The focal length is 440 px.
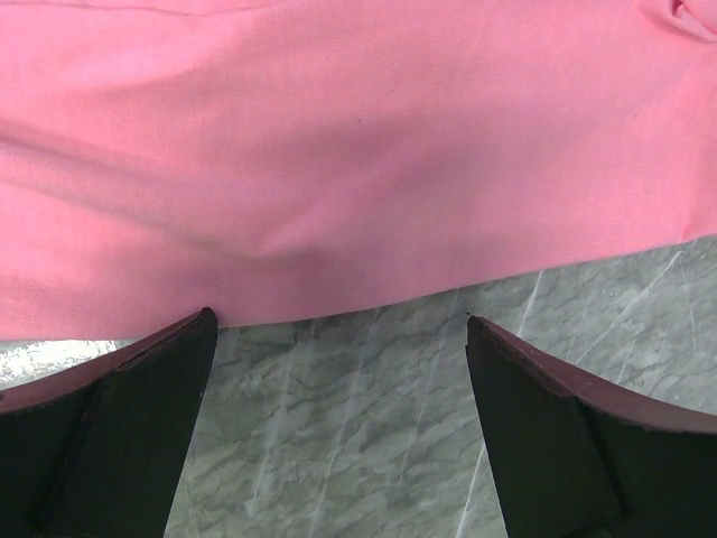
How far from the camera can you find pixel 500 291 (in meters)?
0.195

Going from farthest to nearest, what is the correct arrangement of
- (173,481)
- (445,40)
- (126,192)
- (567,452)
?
(445,40), (126,192), (173,481), (567,452)

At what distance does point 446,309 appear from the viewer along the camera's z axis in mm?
188

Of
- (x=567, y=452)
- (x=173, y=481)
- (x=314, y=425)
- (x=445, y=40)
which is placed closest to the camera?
(x=567, y=452)

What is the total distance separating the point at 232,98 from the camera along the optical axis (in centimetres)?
14.2

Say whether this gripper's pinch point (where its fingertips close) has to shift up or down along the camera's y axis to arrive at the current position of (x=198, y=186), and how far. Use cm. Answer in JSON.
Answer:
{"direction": "up", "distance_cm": 4.6}

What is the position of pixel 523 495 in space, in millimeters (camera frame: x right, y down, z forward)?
(38, 51, 99)

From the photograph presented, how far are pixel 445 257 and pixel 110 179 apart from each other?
0.124 metres

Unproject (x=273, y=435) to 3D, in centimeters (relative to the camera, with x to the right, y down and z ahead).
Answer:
(-3.3, 6.6, 17.5)

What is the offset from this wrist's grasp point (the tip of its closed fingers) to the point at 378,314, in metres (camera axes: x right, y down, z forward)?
(0.014, 0.000, 0.029)

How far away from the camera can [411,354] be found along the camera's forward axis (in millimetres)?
187

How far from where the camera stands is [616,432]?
2.48 inches

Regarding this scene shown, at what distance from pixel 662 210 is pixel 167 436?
9.19 inches

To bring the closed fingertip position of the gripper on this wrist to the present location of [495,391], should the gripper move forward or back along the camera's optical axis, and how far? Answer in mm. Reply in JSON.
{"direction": "back", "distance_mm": 31}

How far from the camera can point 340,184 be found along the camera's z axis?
0.524ft

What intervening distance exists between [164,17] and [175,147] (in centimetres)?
3.8

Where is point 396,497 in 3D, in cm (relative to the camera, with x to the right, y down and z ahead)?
(1.8, 10.4, 20.2)

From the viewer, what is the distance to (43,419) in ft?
0.228

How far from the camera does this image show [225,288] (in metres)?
0.154

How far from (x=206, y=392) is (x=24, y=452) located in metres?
0.099

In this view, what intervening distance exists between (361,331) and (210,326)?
0.198ft

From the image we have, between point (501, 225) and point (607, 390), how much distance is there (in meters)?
0.110

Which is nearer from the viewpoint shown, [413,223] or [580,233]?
[413,223]

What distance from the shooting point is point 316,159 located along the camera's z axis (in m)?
0.155

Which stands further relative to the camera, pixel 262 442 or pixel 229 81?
pixel 262 442

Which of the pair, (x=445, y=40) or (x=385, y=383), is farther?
(x=385, y=383)

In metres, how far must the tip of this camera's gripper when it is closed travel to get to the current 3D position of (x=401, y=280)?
0.038
